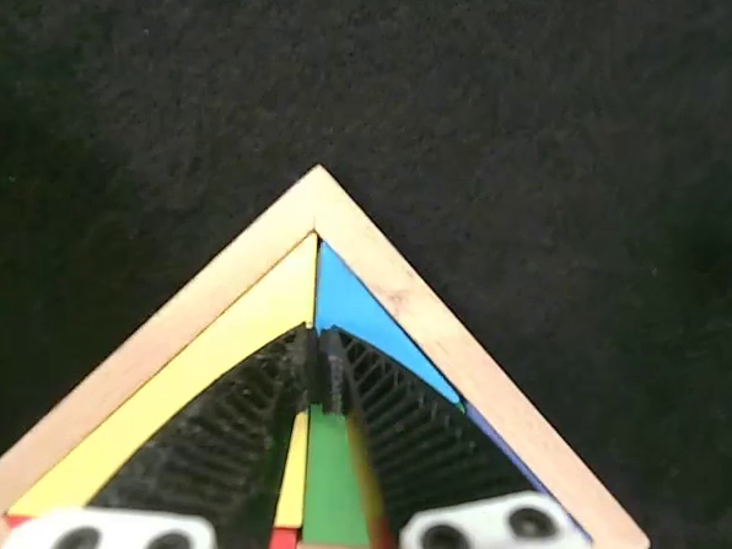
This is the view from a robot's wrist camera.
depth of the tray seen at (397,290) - 5.1 inches.
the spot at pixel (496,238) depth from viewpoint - 5.3 inches.
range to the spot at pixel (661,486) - 5.8 inches.
